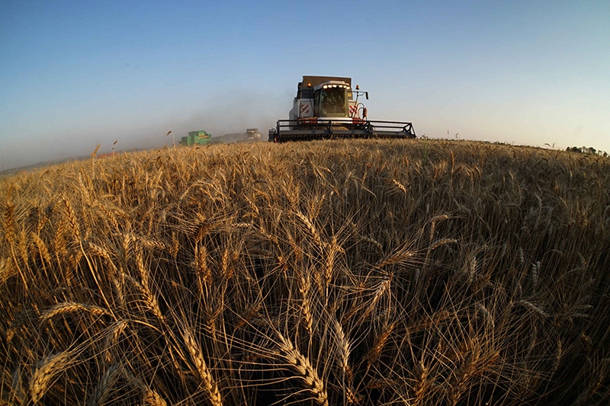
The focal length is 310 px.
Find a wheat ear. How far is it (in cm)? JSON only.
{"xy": [202, 368], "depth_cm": 27.6}
